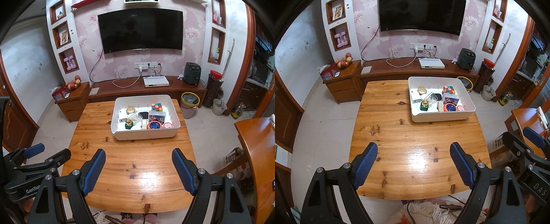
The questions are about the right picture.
Q: Next, the distance between the wooden table at column 395, row 143 and the point at column 473, row 69. A rough figure will do.
A: Around 1.65m.
Q: Camera-to-wooden table at column 395, row 143 range? A rough figure will do.
A: Around 0.43m.
Q: What distance separates the green gold-capped bottle at column 424, row 105 from the camera? A rough figure will do.
A: Around 0.50m.
Q: Between the round tan case at column 421, row 90 and the green gold-capped bottle at column 424, row 105, how far is it? A rough figure will do.
A: Around 0.12m.
Q: In terms of depth, which comes first from the camera: the white bin at column 470, row 104 or the point at column 401, row 204?
A: The white bin at column 470, row 104.
